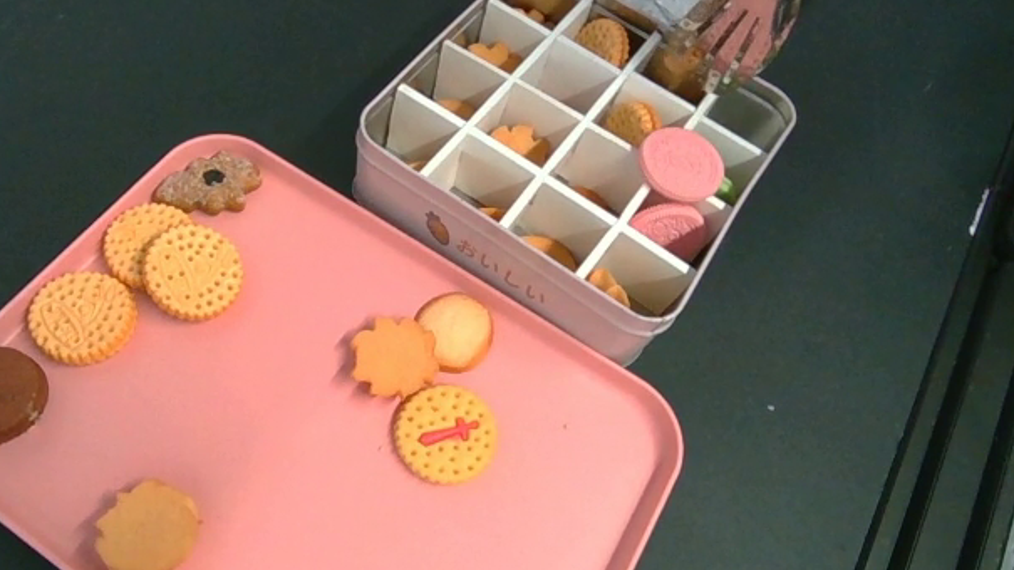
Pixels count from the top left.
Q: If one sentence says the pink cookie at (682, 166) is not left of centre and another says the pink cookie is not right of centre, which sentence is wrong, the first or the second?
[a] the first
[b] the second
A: b
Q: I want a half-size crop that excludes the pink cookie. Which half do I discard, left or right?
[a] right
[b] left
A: a
